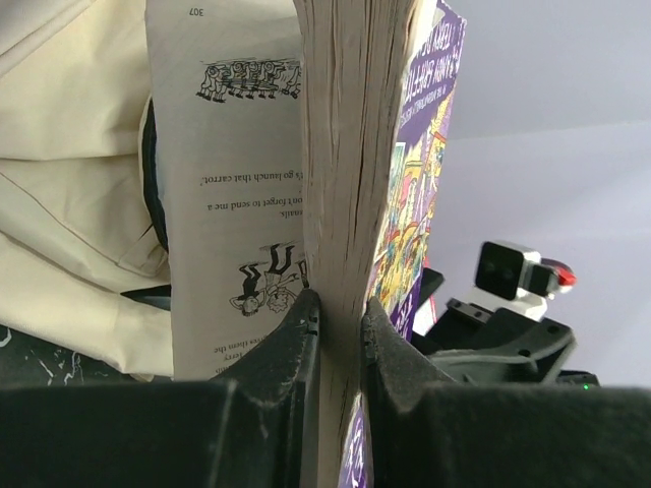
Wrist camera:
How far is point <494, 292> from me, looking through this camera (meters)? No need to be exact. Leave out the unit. 0.35
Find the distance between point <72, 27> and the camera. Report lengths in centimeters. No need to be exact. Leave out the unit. 31
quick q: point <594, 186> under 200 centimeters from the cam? Yes
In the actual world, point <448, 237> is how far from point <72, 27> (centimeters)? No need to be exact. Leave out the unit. 79
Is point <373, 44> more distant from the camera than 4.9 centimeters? Yes
